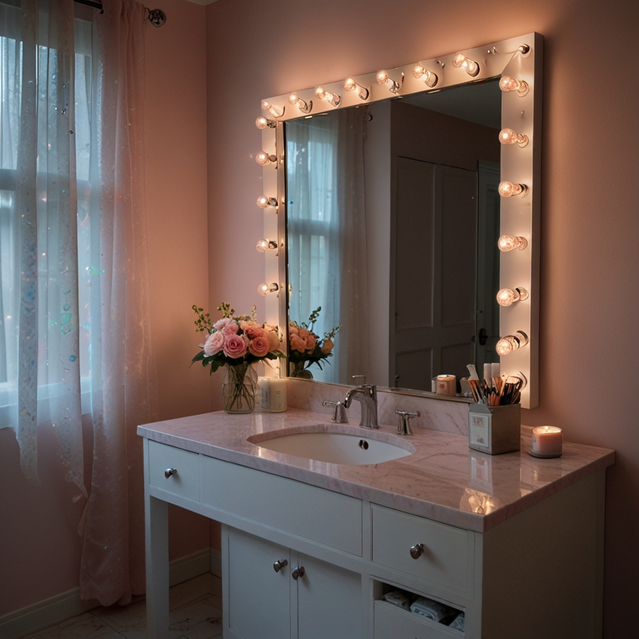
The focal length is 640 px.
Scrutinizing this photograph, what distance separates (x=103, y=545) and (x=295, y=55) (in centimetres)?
198

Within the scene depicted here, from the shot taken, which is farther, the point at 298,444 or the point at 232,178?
the point at 232,178

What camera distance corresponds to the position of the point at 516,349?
179cm

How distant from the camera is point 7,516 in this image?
2.27m

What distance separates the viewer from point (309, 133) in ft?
7.61

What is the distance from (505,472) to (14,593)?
71.7 inches

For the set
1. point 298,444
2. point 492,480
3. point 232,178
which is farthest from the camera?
point 232,178

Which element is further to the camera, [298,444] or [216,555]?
[216,555]

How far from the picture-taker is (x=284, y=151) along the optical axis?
7.93ft

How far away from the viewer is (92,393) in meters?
2.40

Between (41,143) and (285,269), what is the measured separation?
3.15ft

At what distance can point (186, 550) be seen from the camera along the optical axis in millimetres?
2793

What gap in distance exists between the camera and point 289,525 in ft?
5.42

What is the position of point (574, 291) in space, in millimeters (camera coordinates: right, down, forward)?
(690, -75, 1731)

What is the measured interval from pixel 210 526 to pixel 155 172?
61.7 inches

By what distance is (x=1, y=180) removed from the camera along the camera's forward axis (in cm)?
216

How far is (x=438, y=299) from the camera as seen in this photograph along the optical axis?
194 cm

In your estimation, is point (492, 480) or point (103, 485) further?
point (103, 485)

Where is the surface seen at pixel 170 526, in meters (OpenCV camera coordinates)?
(-0.64, 0.89, 2.73)

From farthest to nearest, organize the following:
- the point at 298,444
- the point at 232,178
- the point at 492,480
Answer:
1. the point at 232,178
2. the point at 298,444
3. the point at 492,480

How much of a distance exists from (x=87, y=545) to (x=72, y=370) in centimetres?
68

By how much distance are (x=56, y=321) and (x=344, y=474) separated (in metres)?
1.29

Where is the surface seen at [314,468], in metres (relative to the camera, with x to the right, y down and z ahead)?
(-0.01, 0.37, 1.60)
